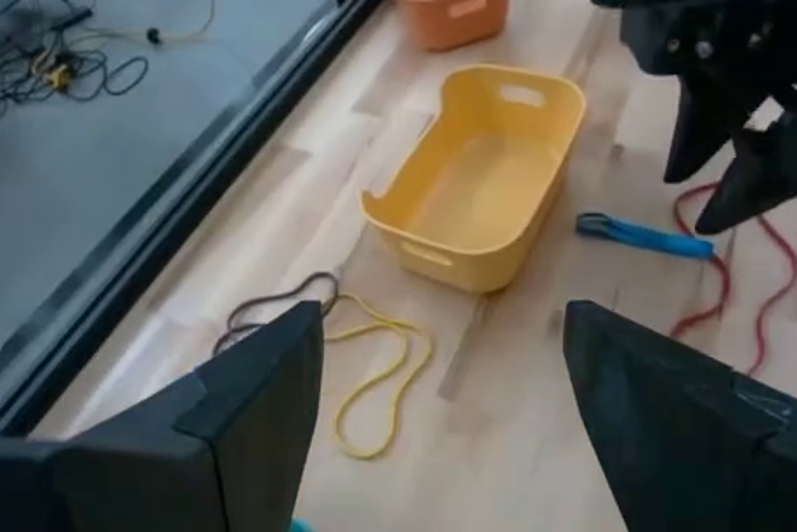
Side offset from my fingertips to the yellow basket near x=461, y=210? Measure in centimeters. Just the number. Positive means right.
3.5
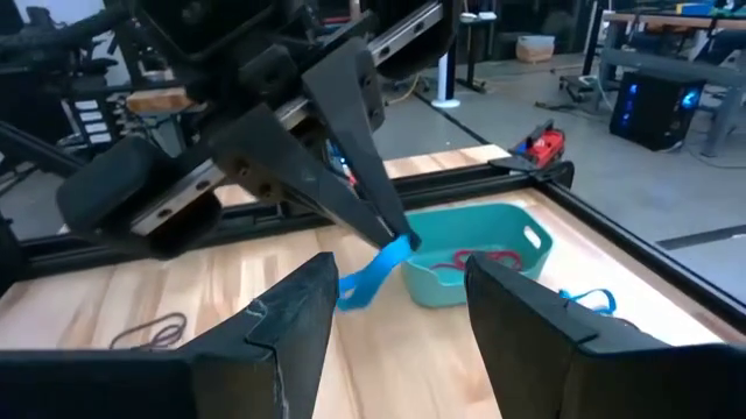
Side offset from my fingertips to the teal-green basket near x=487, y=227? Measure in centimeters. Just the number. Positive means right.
13.0
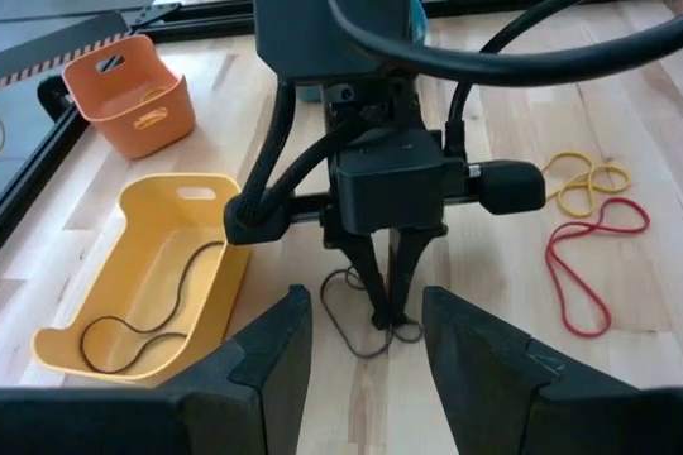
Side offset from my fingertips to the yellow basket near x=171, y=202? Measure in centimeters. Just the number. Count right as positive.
-14.1
